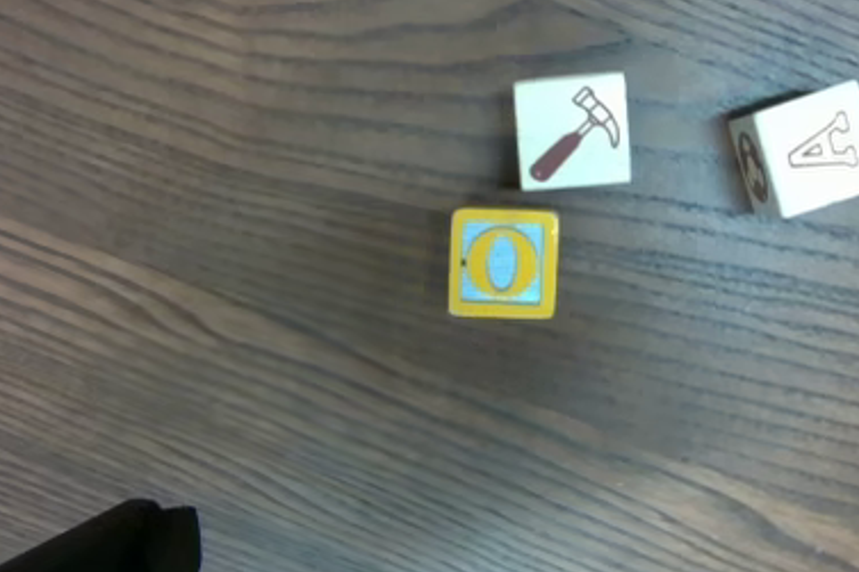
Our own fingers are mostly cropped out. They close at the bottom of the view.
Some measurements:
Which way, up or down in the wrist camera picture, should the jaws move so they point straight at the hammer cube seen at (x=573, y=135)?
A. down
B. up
B
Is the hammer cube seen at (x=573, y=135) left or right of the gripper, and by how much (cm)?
right: 1.0 centimeters
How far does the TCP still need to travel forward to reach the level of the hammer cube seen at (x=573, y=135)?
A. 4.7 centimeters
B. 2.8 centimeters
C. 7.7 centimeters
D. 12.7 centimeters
D
